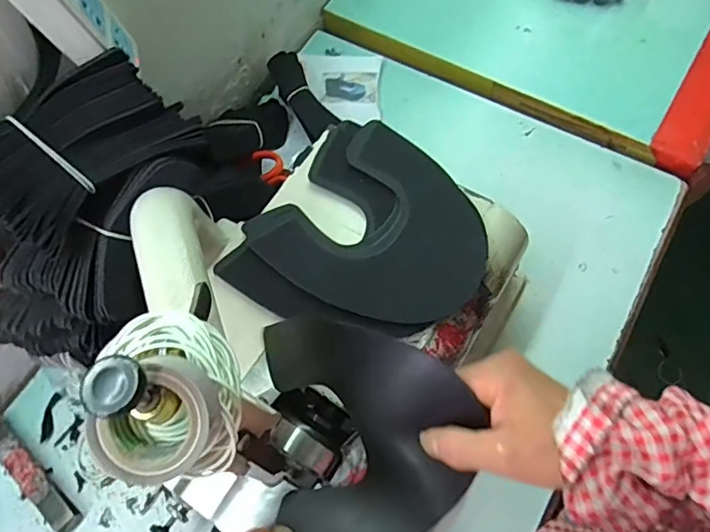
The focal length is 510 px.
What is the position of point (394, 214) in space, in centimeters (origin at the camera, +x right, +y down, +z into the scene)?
(3.5, -4.5, 45.1)

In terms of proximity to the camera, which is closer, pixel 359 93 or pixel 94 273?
pixel 94 273

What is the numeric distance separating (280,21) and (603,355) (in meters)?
0.559

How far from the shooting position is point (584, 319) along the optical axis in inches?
21.95

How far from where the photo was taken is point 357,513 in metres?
0.358

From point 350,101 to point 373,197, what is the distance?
277 millimetres

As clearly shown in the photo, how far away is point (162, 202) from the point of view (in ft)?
1.196

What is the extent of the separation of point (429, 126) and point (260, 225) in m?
0.299

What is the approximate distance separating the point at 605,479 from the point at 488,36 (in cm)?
63.1

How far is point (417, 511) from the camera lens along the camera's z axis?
0.358 m

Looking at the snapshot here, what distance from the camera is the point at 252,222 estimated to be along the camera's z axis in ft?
1.531

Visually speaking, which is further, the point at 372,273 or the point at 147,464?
the point at 372,273

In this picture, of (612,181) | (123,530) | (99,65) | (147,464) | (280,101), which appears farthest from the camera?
(280,101)

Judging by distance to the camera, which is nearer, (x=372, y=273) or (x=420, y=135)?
(x=372, y=273)

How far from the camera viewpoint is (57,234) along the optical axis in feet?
1.315

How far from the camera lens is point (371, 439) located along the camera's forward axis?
13.96 inches

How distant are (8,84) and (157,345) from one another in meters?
0.309

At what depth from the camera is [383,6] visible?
755mm

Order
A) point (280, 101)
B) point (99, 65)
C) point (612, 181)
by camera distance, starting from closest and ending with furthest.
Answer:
point (99, 65) → point (612, 181) → point (280, 101)

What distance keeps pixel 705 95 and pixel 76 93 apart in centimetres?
69.5

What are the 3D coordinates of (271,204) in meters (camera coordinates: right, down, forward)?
(-0.078, -0.057, 0.480)

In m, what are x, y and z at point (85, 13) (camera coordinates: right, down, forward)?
(-0.200, -0.187, 0.384)

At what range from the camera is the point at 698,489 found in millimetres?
274
